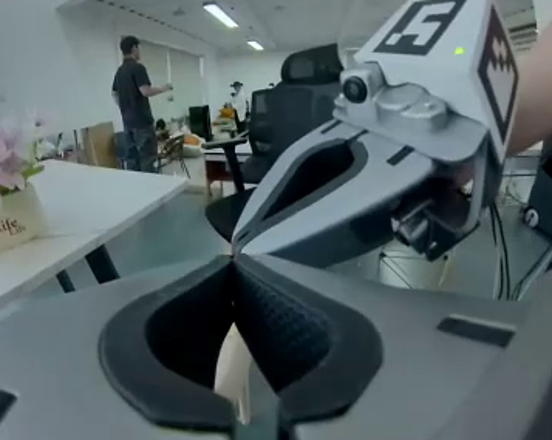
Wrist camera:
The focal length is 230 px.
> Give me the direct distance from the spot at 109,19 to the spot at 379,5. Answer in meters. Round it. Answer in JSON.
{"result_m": 4.5}
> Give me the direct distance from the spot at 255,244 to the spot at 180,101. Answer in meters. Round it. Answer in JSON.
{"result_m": 5.6}
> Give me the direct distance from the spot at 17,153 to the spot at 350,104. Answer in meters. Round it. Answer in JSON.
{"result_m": 0.4}
